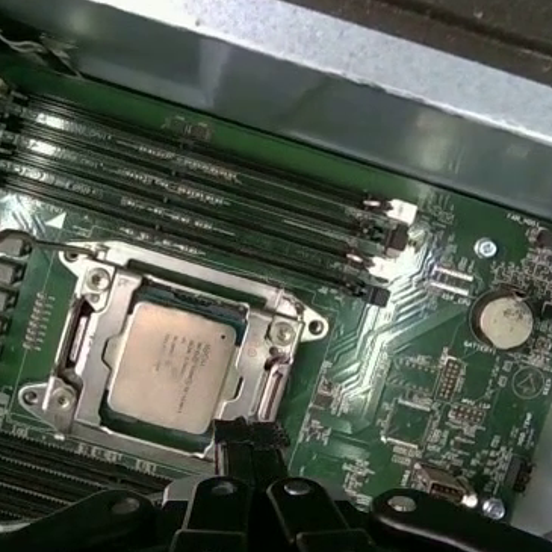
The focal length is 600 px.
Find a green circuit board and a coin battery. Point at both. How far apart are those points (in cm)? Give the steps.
Green circuit board: pixel (393, 362), depth: about 22.7 cm
Coin battery: pixel (504, 316), depth: about 22.0 cm
Difference in the image plane: about 4.3 cm
Depth difference = 22.7 - 22.0 = 0.7 cm
Distance = sqrt(difference in the image plane^2 + depth difference^2) = sqrt(4.3^2 + 0.7^2) = 4.4 cm
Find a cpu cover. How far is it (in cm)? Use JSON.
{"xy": [91, 336], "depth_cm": 21.6}
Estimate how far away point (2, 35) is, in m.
0.192
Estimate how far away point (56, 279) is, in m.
0.222
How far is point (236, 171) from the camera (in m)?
0.220
